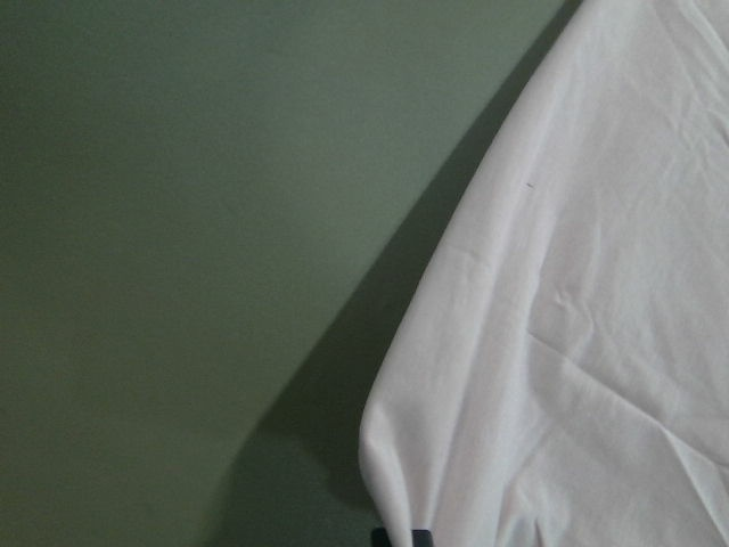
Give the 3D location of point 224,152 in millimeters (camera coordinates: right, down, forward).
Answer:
(-55, -49, 207)

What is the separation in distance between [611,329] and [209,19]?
0.674 feet

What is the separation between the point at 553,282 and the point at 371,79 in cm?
11.2

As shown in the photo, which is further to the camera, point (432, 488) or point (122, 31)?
point (122, 31)

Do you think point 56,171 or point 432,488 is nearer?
point 432,488

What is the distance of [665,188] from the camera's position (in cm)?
23.0

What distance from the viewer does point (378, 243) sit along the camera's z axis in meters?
0.211

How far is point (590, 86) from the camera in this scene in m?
0.230

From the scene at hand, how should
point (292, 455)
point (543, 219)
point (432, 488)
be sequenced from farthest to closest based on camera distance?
1. point (543, 219)
2. point (292, 455)
3. point (432, 488)

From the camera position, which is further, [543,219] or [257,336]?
[543,219]

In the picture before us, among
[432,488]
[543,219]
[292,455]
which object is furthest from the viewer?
[543,219]

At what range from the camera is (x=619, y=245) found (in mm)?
224

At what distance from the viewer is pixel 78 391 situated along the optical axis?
190mm

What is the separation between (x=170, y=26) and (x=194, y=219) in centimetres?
7.8

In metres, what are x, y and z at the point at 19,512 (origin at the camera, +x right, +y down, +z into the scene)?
(-0.120, 0.082, 0.184)

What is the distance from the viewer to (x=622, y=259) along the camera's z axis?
0.224 m

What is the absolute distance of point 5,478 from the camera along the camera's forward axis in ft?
0.604

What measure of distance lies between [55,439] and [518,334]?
0.176 metres

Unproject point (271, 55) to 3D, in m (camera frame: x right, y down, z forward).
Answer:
(-0.038, -0.089, 0.213)

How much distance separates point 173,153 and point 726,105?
24.1 cm

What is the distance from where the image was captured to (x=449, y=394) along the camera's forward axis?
0.193 metres

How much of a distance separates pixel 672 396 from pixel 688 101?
0.130 meters

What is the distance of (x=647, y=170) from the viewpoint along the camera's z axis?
23.0 centimetres
